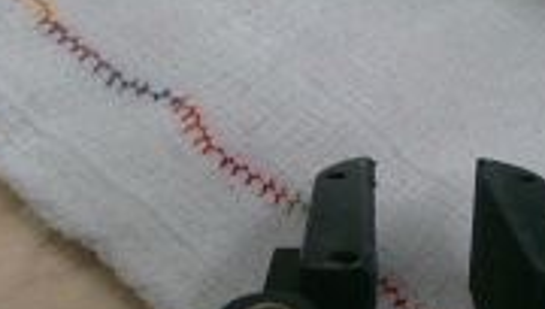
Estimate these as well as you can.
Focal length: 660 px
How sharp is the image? Somewhat blurry and low resolution
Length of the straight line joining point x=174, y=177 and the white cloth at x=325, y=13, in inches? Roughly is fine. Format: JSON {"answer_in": 2}
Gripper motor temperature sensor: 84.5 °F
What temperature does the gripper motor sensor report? The gripper motor sensor reports 84.5 °F.
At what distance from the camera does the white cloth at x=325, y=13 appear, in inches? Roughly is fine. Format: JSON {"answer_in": 5}
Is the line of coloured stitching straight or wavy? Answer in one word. Wavy
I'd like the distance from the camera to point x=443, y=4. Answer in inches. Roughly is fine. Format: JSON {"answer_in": 6}
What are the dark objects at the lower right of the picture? They are the black jaws of a gripper.
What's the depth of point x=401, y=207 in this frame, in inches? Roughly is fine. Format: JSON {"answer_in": 4}
